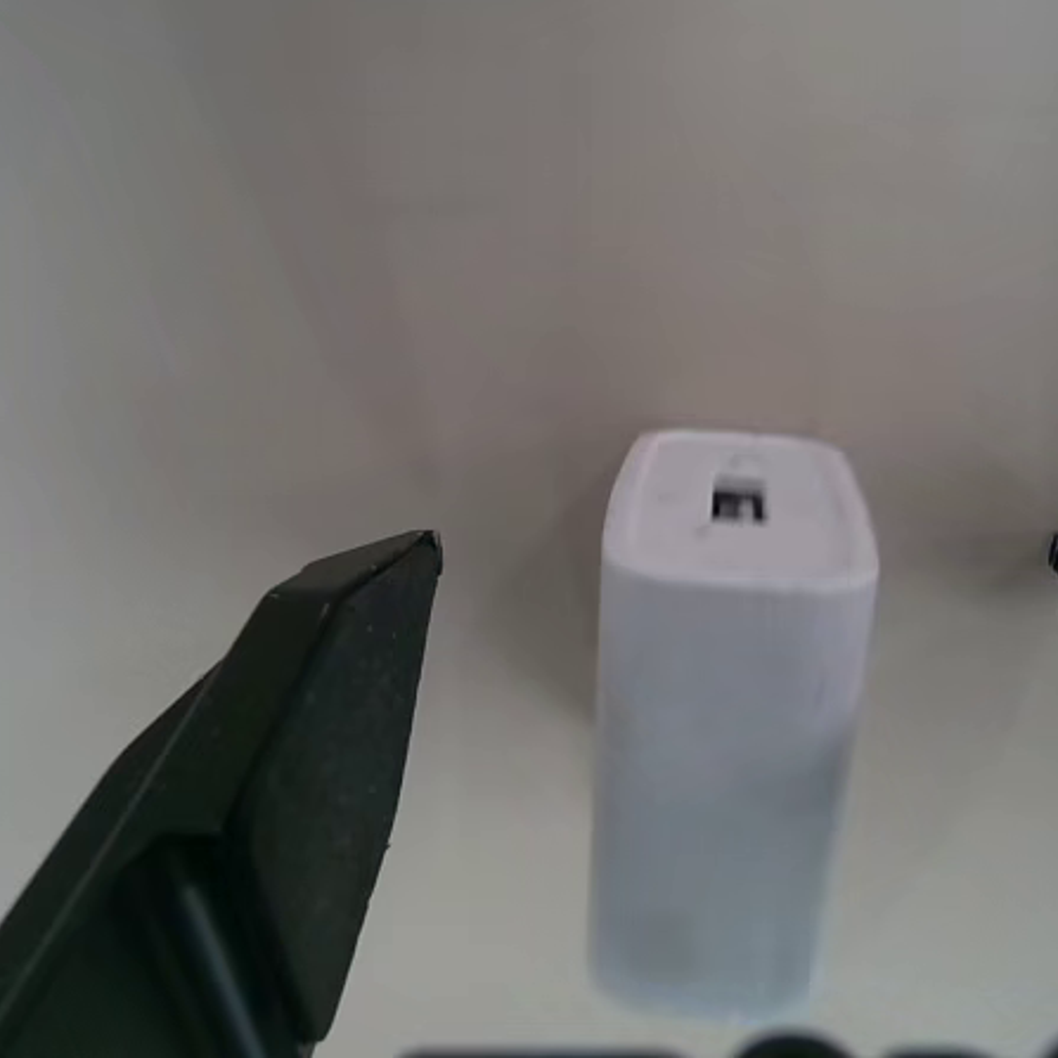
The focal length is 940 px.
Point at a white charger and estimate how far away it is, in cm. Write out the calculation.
Pixel: (737, 727)
Endpoints: (598, 710), (852, 737)
Span in pixels = √((852 - 598)² + (737 - 710)²) = 255 px
Physical span ≈ 2.3 cm
Distance = focal length · physical span / span in pixels = 940 · 2.3 / 255 = 8.5 cm
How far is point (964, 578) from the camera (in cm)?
10.5
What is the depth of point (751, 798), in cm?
8.3
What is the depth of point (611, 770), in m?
0.09
